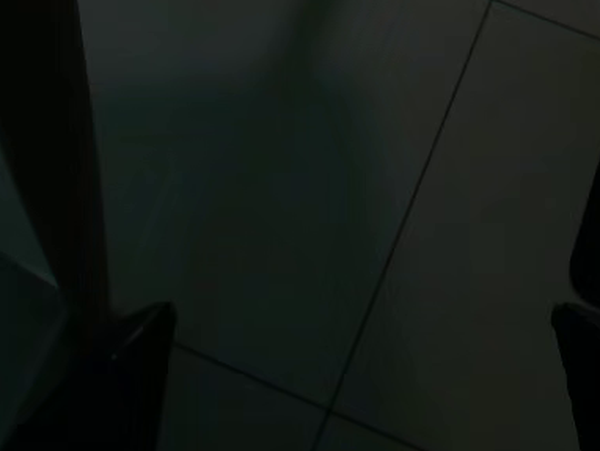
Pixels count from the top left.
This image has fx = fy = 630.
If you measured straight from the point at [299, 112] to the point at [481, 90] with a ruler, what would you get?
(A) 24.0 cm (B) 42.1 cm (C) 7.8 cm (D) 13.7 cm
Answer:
(A)
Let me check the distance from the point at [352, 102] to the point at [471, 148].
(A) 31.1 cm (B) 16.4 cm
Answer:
(B)
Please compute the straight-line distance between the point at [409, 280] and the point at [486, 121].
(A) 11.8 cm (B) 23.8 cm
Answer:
(B)
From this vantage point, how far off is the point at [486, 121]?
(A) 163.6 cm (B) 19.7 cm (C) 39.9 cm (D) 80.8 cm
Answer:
(D)
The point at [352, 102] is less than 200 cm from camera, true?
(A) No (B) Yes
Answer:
(B)
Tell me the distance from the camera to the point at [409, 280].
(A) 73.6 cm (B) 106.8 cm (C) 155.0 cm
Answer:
(A)
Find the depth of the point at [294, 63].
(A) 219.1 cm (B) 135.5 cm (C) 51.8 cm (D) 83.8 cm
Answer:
(D)
